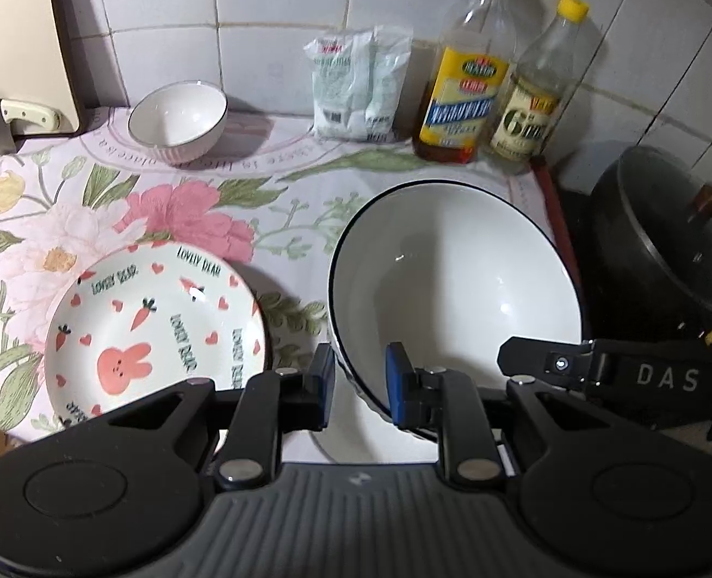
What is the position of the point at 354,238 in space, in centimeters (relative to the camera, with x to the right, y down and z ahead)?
(-0.1, -2.2, 17.7)

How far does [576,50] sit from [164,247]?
0.507 metres

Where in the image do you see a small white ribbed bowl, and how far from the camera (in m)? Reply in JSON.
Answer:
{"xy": [179, 121], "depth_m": 0.447}

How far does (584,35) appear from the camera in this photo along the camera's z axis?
0.353 metres

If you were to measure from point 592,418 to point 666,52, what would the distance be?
21.42 inches

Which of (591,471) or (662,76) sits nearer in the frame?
(591,471)

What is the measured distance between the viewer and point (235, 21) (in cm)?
37.8

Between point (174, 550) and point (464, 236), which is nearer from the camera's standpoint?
point (174, 550)

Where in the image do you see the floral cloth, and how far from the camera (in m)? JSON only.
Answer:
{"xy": [81, 205], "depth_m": 0.398}

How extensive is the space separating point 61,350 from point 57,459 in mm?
310

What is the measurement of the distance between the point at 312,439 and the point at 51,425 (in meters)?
0.253

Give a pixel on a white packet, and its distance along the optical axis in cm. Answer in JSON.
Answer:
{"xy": [359, 80], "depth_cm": 41.4}

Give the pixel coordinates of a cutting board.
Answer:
(0, 26)

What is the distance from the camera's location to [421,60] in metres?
0.418

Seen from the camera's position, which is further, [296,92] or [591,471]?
[296,92]

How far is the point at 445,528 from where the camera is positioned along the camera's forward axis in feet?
0.163

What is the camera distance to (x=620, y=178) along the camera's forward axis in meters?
0.385

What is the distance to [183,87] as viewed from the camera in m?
0.425

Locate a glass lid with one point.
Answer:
(674, 243)

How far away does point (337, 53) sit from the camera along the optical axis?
389 mm

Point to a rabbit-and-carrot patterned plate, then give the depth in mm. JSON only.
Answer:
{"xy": [152, 330], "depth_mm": 324}

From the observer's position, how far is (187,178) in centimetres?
43.1

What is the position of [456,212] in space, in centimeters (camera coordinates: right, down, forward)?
(5.0, -3.8, 19.6)
